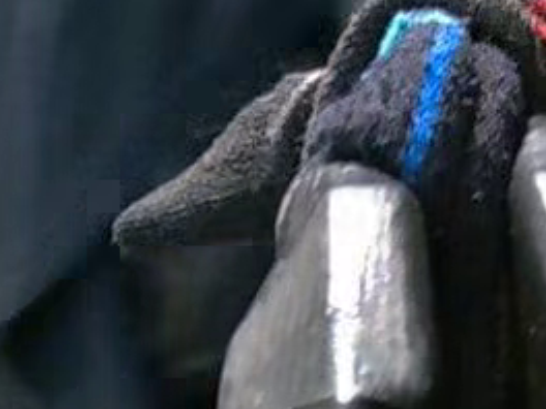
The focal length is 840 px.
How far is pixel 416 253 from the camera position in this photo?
0.212ft

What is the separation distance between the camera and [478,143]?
0.247 ft

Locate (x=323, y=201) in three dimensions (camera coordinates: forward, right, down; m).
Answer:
(0.069, 0.004, 0.000)

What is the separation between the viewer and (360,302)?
6.1cm

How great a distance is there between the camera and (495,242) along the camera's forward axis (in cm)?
7.3

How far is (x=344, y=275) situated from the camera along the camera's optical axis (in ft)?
0.20

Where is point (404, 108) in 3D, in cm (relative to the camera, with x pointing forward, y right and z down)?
(7.7, 1.2, -0.9)

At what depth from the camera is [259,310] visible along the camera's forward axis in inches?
2.64

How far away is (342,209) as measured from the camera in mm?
68

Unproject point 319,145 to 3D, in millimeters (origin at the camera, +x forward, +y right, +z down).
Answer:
(79, 5, -6)

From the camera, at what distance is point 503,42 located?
0.292ft

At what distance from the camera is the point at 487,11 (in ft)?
0.29
